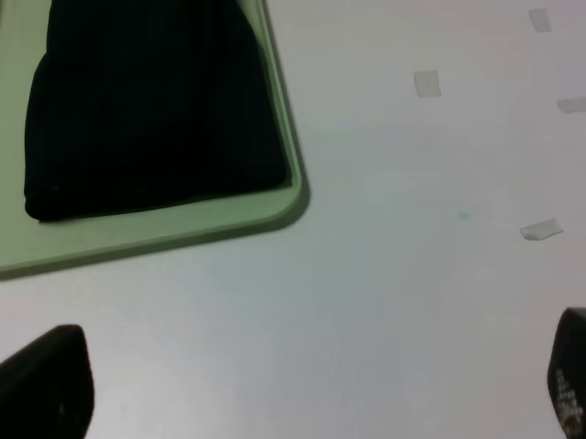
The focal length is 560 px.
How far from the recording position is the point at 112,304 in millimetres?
371

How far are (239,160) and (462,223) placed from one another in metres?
0.163

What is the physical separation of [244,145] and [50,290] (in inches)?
6.54

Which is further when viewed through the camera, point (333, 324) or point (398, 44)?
point (398, 44)

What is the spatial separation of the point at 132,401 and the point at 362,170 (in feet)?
0.724

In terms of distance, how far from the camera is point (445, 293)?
358 mm

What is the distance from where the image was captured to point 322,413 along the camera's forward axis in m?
0.325

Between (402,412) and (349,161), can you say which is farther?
(349,161)

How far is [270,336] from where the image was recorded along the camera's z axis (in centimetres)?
35.1

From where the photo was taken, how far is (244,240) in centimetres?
39.0

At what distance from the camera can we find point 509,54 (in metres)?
0.465

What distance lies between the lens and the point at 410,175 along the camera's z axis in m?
0.408

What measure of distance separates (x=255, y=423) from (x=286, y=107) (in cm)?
24.5

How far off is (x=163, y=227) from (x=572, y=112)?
319mm

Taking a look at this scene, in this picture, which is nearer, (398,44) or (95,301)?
(95,301)

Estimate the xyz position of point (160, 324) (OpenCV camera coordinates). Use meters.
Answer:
(-0.085, 0.070, 0.361)

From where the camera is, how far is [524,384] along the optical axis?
327 mm

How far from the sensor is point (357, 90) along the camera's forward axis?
0.456 meters

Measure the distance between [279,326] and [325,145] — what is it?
0.487 ft

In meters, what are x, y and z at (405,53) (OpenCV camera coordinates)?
(0.096, -0.138, 0.474)

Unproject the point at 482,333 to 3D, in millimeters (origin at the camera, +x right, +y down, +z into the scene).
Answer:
(117, 72, 343)
